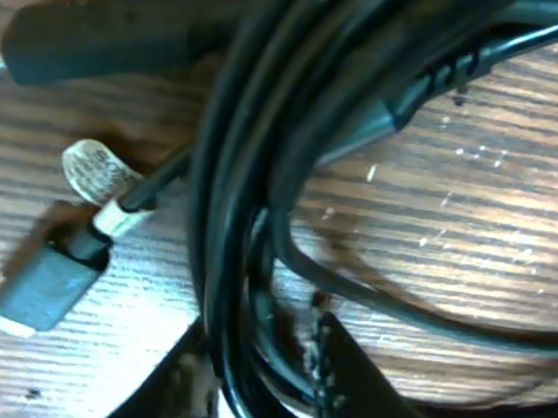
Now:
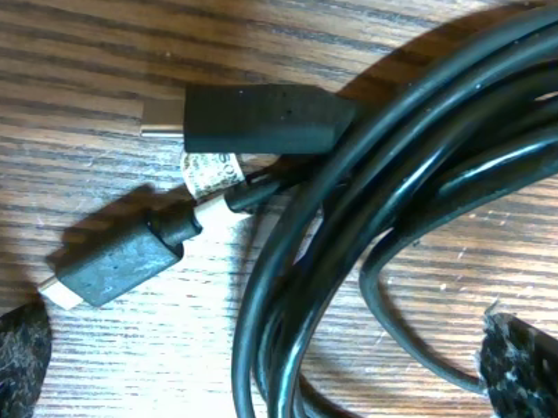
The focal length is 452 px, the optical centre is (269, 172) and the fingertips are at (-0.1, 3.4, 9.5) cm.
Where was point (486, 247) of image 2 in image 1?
[475, 193]
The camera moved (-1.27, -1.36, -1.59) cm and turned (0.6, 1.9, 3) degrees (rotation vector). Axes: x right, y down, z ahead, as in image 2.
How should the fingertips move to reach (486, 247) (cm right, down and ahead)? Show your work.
In image 1: (475, 193)
Lens distortion: small
Corrected for the turn = (475, 193) rotated by (-0.6, -1.9, -3) degrees = (458, 187)
Shift in y = 187 - 247 = -60 px
Pixels from centre = 187 - 172 = 15 px
Depth = (focal length * move down - pixels from centre * move ahead) / shift = (452 * (-1.36) - 15 * (-1.59)) / (-60) = (-614.72 - (-23.85)) / (-60) = -590.87 / (-60) = 9.8 cm
Right of the camera = (x - centre x) * depth / focal length = (486 - 269) * 9.8 / 452 = 4.7 cm
Down from the camera = (y - centre y) * depth / focal length = (247 - 172) * 9.8 / 452 = 1.6 cm
Offset = (right, down, depth) - fingertips = (4.7, 1.6, 9.8) - (-0.1, 3.4, 9.5) = (4.8, -1.8, 0.3) cm
Would closing now pinch that exact spot? maybe
